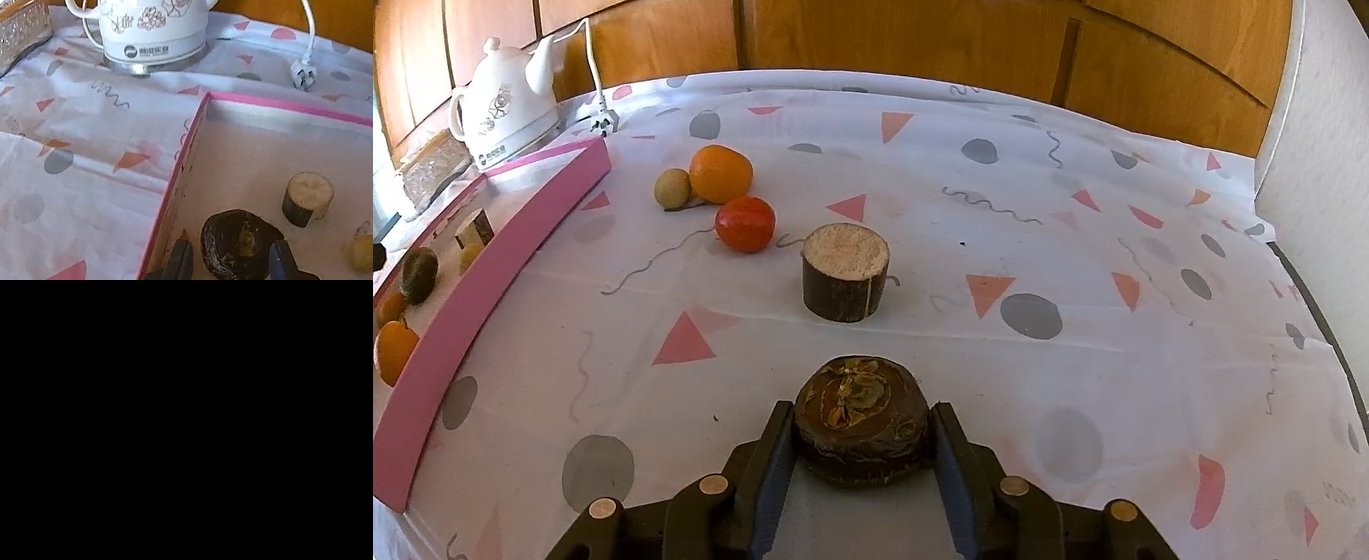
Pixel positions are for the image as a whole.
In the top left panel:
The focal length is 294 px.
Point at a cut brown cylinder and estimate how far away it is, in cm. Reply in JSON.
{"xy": [308, 198], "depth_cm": 19.2}
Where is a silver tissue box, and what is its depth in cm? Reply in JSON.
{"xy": [0, 37], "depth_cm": 31.5}
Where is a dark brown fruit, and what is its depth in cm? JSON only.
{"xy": [240, 255], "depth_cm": 15.6}
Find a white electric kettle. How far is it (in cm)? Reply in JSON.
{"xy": [148, 4], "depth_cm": 28.3}
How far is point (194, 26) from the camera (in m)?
0.333
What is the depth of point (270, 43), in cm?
40.8
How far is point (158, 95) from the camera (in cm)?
29.2
